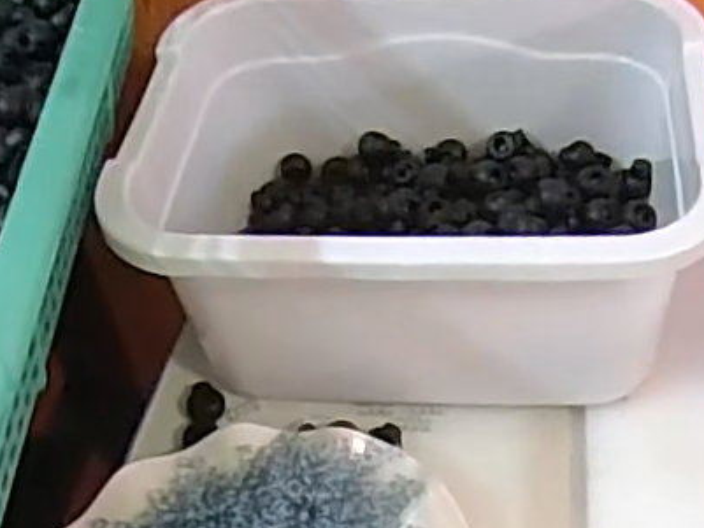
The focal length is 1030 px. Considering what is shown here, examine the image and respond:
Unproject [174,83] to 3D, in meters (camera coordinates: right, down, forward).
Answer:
(-0.080, -0.082, 0.477)

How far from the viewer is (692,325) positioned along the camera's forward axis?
49.0cm

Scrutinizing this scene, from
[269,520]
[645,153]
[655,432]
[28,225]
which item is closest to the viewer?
[28,225]

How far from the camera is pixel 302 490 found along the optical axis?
0.418m

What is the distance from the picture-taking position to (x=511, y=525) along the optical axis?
0.435 meters

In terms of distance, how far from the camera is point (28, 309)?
276 mm

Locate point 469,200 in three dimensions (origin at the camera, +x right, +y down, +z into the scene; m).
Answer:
(0.058, -0.031, 0.501)

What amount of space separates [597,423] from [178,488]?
187 mm

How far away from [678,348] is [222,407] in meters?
0.218

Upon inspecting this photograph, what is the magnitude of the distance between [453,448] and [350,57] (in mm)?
206

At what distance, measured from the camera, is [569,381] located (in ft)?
1.437

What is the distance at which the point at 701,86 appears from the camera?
0.436 meters

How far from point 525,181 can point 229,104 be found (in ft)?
0.503

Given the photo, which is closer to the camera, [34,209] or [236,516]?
[34,209]

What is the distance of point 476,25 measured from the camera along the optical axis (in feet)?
1.680

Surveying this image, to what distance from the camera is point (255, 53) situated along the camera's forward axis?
0.524 metres

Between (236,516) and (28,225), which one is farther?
(236,516)

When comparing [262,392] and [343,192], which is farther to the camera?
[343,192]

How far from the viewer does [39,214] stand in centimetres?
29.8

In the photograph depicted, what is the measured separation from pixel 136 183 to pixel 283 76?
129mm

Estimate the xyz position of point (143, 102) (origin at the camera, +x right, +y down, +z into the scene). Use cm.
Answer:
(-9.2, -7.1, 46.7)

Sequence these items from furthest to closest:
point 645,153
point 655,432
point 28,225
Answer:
1. point 645,153
2. point 655,432
3. point 28,225

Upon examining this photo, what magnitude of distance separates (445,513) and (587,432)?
84 millimetres
